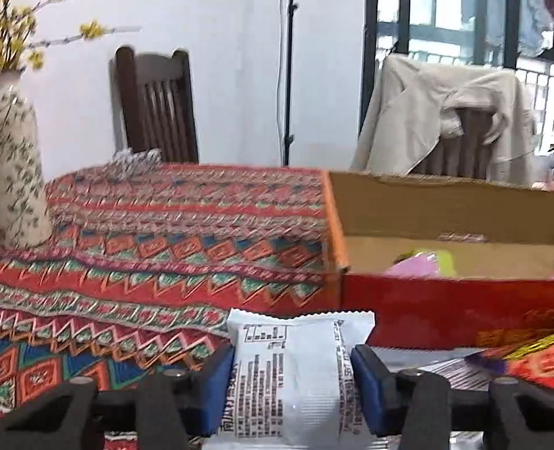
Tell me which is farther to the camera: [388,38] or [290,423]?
[388,38]

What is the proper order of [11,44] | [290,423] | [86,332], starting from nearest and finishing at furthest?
1. [290,423]
2. [86,332]
3. [11,44]

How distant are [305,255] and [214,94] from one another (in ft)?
4.230

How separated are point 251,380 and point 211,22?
153.5 centimetres

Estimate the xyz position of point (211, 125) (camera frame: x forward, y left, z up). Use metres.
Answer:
(1.555, 0.245, 0.372)

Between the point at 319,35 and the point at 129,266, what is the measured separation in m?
1.660

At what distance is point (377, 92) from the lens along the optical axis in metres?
1.256

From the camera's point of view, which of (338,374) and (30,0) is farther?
(30,0)

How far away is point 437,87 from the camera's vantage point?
1.161 meters

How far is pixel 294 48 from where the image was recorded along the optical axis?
1.727 m

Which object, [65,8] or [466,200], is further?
[65,8]

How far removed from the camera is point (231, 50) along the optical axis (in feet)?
5.690

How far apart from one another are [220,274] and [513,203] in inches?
12.89

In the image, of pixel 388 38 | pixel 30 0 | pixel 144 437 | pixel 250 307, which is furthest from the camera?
pixel 388 38

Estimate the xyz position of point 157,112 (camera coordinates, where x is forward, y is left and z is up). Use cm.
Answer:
(99.3, 29.1, 27.5)

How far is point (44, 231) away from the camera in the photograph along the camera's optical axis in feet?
1.401

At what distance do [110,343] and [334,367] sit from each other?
194 millimetres

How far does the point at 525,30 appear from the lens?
2093mm

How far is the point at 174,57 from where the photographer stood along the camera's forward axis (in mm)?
1127

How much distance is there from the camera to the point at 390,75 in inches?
46.75

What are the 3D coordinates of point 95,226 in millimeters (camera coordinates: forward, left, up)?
(470, 211, 0)

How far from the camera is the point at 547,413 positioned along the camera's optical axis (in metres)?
0.072

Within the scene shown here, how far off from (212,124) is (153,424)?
5.158 feet
